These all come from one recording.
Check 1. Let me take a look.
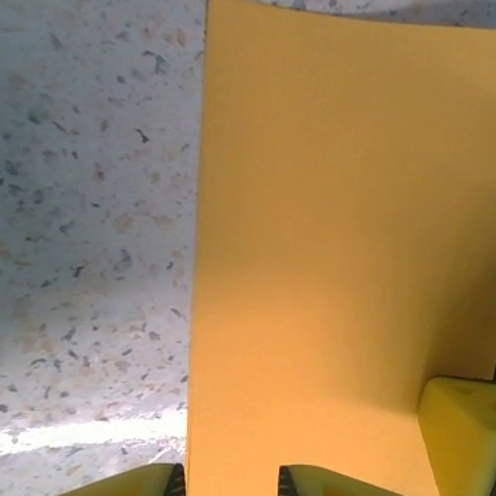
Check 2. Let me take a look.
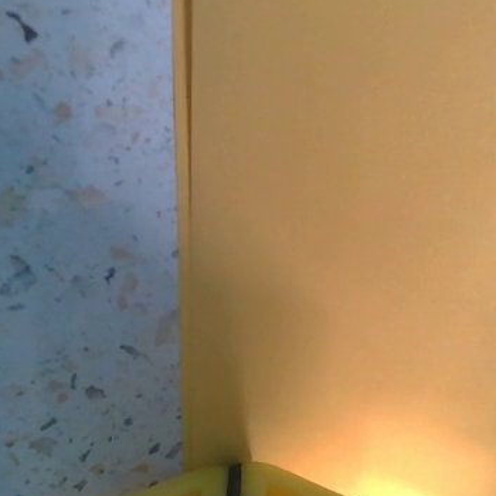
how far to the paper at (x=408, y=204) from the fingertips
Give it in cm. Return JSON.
{"estimate_cm": 5.5}
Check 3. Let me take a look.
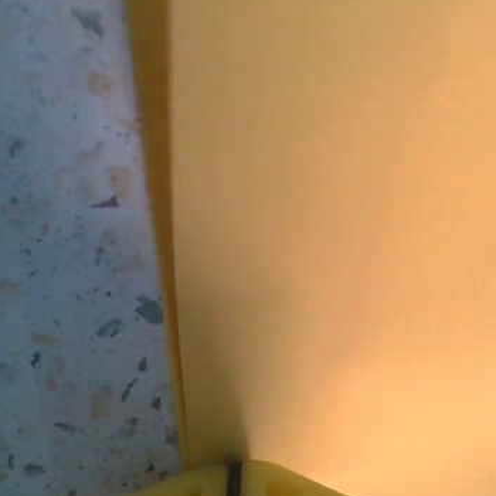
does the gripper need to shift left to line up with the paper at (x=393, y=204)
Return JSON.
{"estimate": false}
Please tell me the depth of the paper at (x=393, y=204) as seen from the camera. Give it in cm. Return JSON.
{"estimate_cm": 8.4}
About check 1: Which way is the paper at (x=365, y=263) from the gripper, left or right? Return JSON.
{"estimate": "right"}
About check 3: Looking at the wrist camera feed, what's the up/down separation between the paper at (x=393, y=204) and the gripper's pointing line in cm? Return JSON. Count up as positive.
{"up_cm": 4.6}
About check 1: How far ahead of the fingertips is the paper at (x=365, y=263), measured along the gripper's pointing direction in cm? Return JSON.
{"estimate_cm": 6.9}
